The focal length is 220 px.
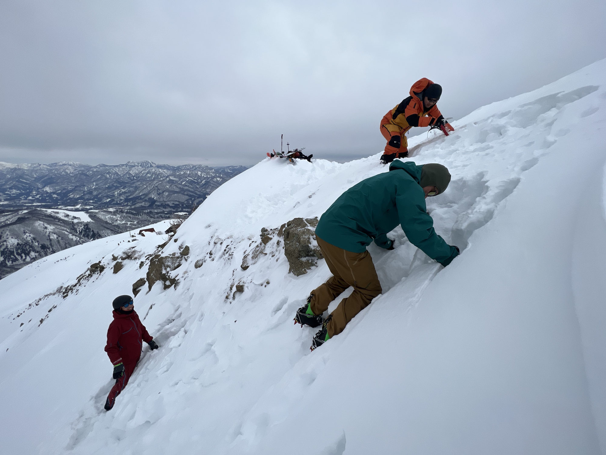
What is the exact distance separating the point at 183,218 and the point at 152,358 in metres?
19.7

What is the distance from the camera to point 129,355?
15.9ft

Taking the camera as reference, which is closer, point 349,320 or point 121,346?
point 349,320

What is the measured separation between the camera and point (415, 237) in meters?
2.17

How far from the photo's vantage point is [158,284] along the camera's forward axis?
8.56 meters

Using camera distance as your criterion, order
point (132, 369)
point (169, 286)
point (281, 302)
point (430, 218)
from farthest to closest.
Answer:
1. point (169, 286)
2. point (132, 369)
3. point (281, 302)
4. point (430, 218)

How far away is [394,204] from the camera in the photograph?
2.47 meters

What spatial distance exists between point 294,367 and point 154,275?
347 inches

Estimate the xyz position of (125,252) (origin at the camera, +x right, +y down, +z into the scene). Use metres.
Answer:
(-11.10, 1.56, 13.92)

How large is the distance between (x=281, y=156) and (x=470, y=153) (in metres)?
13.2

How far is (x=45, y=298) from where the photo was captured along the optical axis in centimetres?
1537

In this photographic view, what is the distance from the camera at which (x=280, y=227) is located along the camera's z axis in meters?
6.44

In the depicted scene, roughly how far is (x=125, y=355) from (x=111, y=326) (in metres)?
0.77

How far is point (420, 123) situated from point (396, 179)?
4491mm

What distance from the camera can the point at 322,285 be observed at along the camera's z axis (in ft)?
10.1

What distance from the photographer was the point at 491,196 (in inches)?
102

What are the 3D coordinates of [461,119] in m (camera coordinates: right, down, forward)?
(5.11, -3.50, 7.18)

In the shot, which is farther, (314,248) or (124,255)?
(124,255)

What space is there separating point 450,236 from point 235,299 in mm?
4514

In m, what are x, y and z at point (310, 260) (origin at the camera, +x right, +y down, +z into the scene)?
(0.15, 0.67, 4.61)

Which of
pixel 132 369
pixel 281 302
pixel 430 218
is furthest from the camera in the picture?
pixel 132 369

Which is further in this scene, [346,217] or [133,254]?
[133,254]

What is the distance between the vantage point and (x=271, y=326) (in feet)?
12.3
